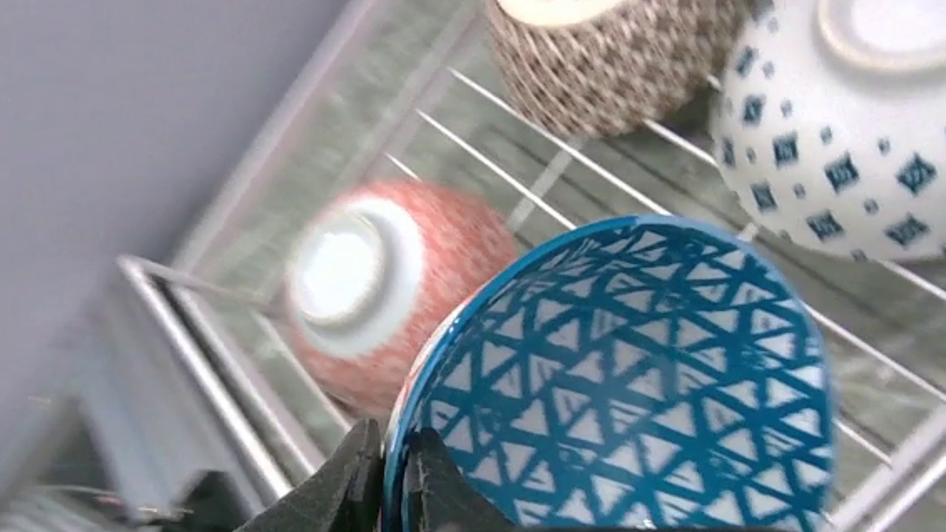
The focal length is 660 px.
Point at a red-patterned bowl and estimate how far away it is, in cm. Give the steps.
Pixel: (398, 251)
Edges: (308, 368), (453, 191)
Size in the image = √((453 - 308)² + (368 - 191)²) = 229 px
Actual size ≈ 9.8 cm
Depth = focal length × actual size / size in the image = 660 × 9.8 / 229 = 28.2 cm
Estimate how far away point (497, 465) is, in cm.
17.2
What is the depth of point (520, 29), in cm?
25.6
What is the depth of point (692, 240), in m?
0.148
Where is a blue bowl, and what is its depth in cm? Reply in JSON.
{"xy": [632, 380], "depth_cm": 18.1}
